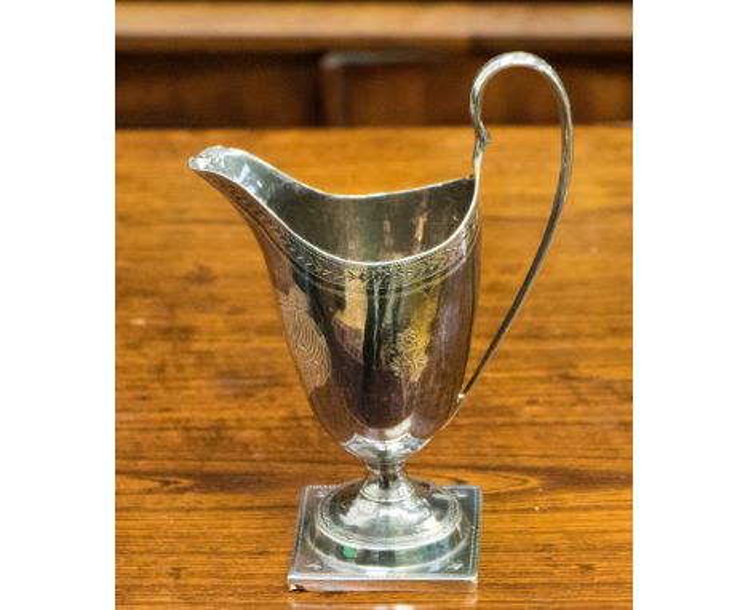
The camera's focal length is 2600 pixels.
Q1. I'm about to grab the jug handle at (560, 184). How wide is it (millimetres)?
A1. 27

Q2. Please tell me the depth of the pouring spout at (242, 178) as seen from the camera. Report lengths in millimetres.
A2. 788

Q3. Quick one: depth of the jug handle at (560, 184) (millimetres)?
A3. 780

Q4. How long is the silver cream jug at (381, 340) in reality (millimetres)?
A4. 161

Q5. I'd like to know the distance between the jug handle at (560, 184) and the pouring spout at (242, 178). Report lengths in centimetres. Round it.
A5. 10

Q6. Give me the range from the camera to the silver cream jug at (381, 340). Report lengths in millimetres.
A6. 765

